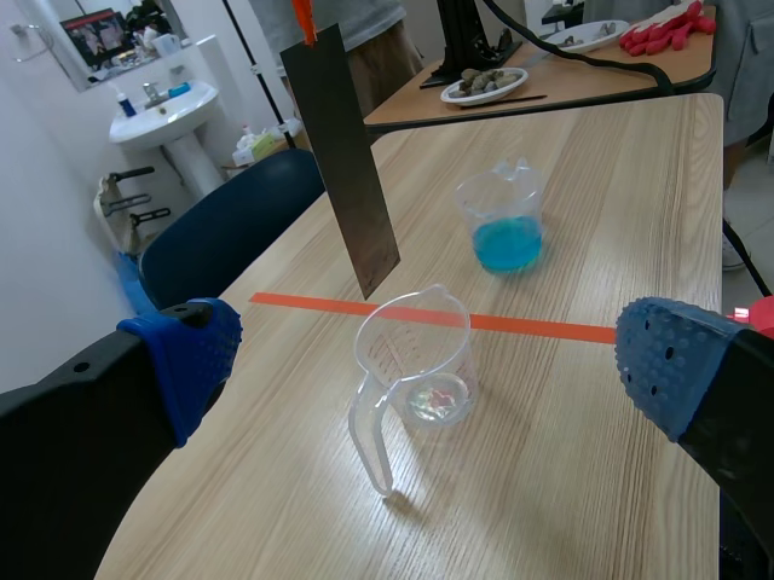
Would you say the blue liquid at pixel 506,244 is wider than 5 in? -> no
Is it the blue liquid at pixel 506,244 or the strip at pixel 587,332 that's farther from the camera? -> blue liquid
